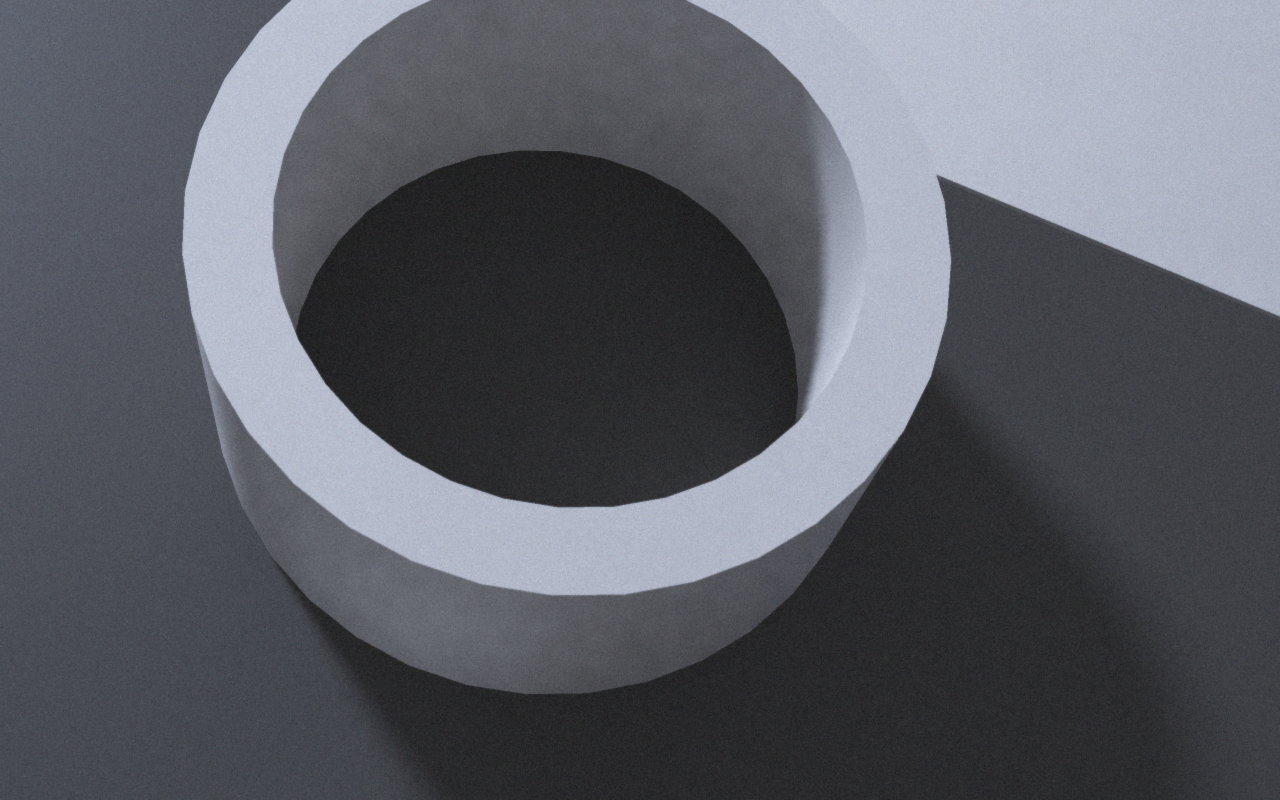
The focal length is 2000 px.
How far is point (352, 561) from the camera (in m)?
0.248
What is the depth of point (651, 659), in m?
0.270
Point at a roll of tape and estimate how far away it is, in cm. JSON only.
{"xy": [649, 104], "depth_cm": 29.5}
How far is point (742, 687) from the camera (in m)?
0.283
